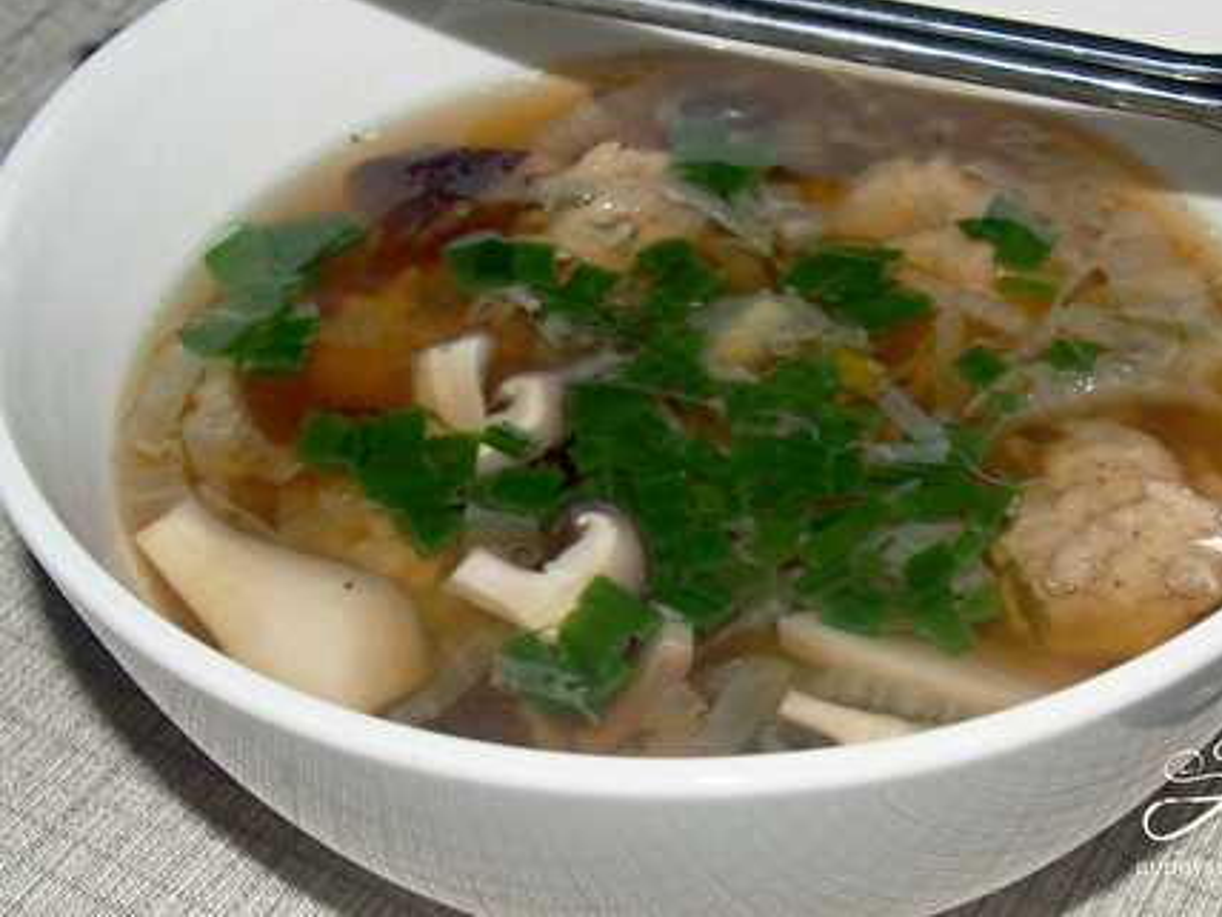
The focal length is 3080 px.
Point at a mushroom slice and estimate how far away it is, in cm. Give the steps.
Position in the image: (292, 609)
Edge pixels: (141, 532), (423, 681)
Apparent size = sqrt((423 - 141)**2 + (681 - 532)**2) = 319 px
Real size ~ 3.4 cm
Depth = focal length * real size / apparent size = 3080 * 3.4 / 319 = 32.8 cm
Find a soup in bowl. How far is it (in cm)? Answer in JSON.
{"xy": [709, 415], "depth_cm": 35.2}
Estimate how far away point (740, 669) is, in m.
0.329
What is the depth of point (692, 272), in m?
0.374
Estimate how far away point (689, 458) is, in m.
0.344
